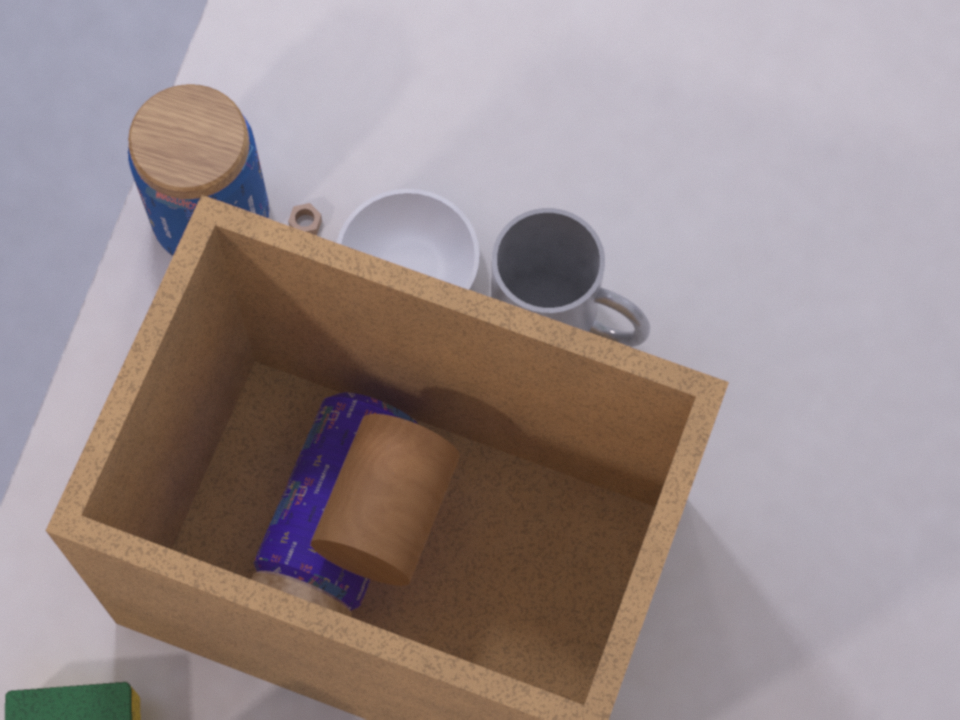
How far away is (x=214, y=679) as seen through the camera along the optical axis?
4.013 feet

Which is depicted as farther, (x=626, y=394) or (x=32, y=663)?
(x=32, y=663)

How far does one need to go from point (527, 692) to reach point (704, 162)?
46.8cm

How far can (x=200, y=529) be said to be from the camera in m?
1.25

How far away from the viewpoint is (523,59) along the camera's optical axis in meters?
1.37

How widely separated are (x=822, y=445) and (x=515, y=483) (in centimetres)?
19.6

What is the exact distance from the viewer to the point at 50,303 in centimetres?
217.8

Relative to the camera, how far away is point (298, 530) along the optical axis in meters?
1.18

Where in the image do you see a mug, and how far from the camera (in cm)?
(560, 274), 130.9 cm

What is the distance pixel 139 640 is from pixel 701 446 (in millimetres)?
393

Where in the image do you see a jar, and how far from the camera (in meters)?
[193,158], 1.211 meters

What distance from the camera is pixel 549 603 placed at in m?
1.24

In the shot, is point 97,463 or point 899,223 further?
point 899,223

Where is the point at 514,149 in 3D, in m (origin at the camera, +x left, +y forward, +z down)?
(-0.023, 1.344, -0.140)

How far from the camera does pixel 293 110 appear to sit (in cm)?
135.3

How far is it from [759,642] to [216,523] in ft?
1.12

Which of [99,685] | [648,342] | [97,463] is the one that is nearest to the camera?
[97,463]

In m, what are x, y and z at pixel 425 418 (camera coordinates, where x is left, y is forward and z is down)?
(0.034, 1.266, 0.037)

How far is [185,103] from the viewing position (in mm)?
1223
